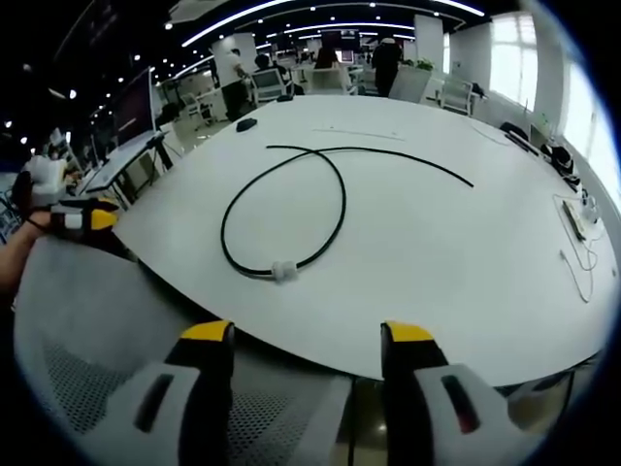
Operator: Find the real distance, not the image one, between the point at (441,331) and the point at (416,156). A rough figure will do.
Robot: 40 centimetres
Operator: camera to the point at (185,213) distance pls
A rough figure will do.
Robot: 39 centimetres
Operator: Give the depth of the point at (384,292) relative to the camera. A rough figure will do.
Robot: 23 centimetres
